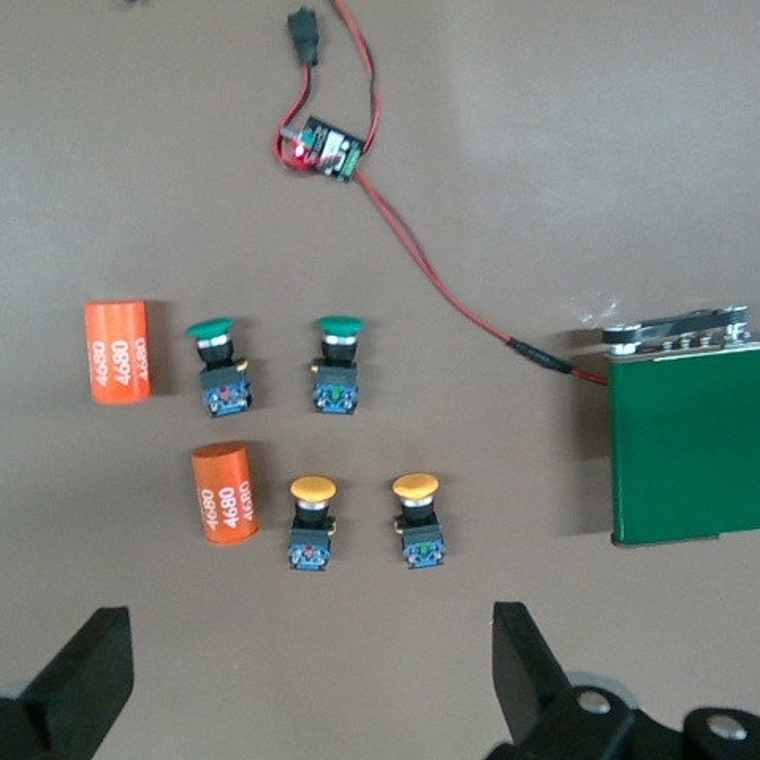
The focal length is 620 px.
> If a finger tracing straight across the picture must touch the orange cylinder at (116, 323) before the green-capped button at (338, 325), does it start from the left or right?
left
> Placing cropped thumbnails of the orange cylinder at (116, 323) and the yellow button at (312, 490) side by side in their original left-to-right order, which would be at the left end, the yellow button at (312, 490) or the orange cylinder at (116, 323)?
the orange cylinder
